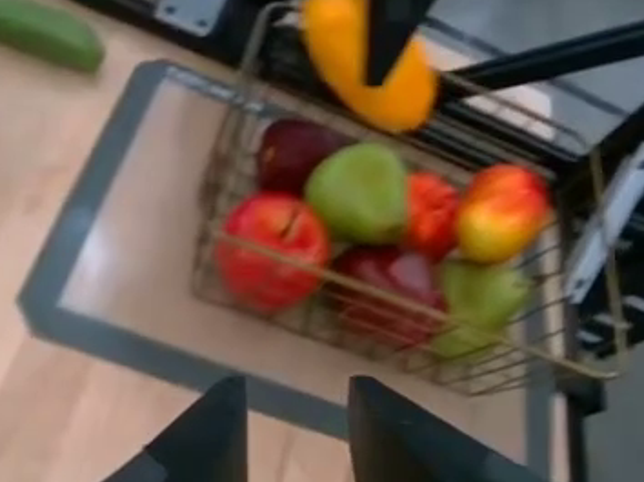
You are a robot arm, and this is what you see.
The matte green pear at column 355, row 186 appears at a camera distance of 405 mm.
Edge to edge, the matte green pear at column 355, row 186 spans 69 mm.
